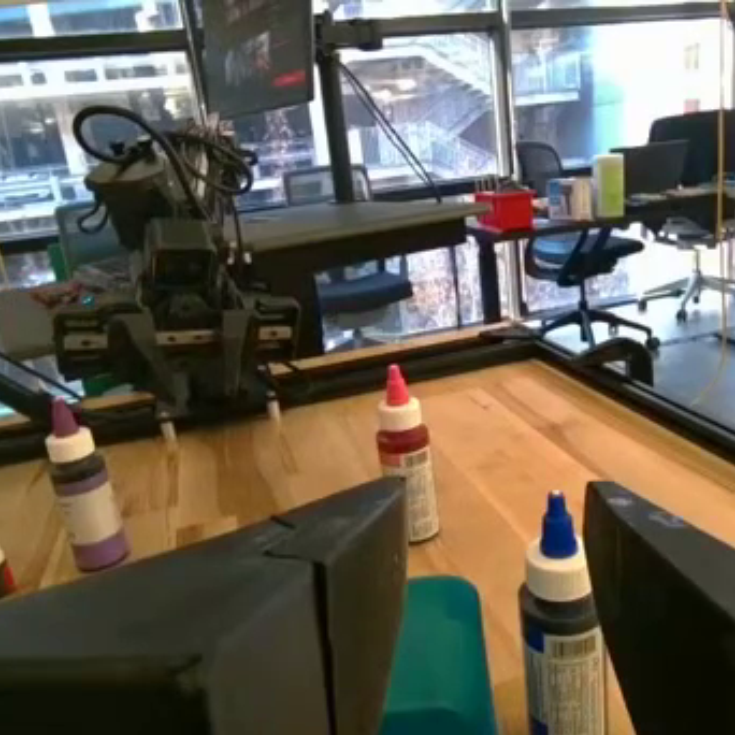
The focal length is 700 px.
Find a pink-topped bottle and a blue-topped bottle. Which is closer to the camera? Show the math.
Pink-topped bottle: at (405, 433), depth ≈ 44.4 cm
Blue-topped bottle: at (561, 635), depth ≈ 26.9 cm
Depths: 26.9 < 44.4
Closer: blue-topped bottle
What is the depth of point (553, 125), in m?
3.60
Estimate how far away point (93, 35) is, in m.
2.99
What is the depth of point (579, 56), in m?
3.54
